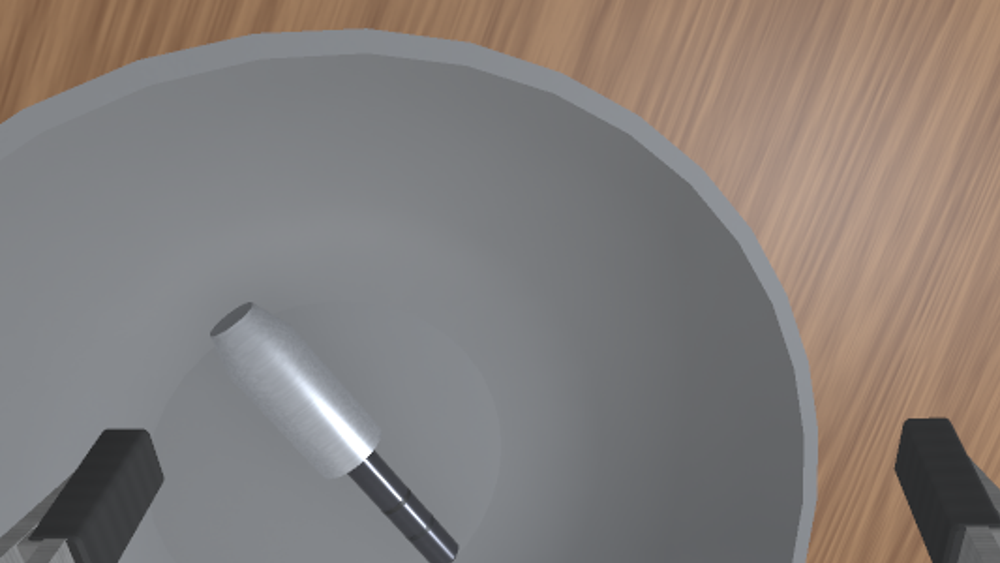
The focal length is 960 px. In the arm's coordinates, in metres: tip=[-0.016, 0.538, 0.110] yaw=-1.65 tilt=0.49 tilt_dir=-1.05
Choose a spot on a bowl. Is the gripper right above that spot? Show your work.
Bowl: pixel (458, 321)
Going straight down, the gripper lands at: (426, 339)
Gap right in the image ≈ 0.006 m
Gap up in the image ≈ 0.003 m
Image right, in the arm's axes = (cos(yaw), sin(yaw)) = (cos(-1.65), sin(-1.65)) = (-0.079, -0.997)
Image up, in the arm's axes = (-sin(yaw), cos(yaw)) = (0.997, -0.079)
Move = gap right × image right + gap up × image up = 0.006 × (-0.079, -0.997) + 0.003 × (0.997, -0.079) = (0.003, -0.006) m
Target = tip + move = (-0.016, 0.538) + (0.003, -0.006) = (-0.013, 0.532) m
Distance to move = √(0.003² + (-0.006)²) = 0.007 m
Lined up (within 0.02 m)? 0.007 < 0.02, so yes
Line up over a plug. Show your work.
Plug: pixel (321, 419)
Going straight down, the gripper lands at: (426, 339)
Gap right in the image ≈ -0.022 m
Gap up in the image ≈ -0.007 m
Image right, in the arm's axes = (cos(yaw), sin(yaw)) = (cos(-1.65), sin(-1.65)) = (-0.079, -0.997)
Image up, in the arm's axes = (-sin(yaw), cos(yaw)) = (0.997, -0.079)
Move = gap right × image right + gap up × image up = -0.022 × (-0.079, -0.997) + (-0.007) × (0.997, -0.079) = (-0.005, 0.022) m
Target = tip + move = (-0.016, 0.538) + (-0.005, 0.022) = (-0.021, 0.560) m
Distance to move = √((-0.005)² + 0.022²) = 0.023 m
Lined up before the move (within 0.02 m)? 0.023 ≥ 0.02, so no
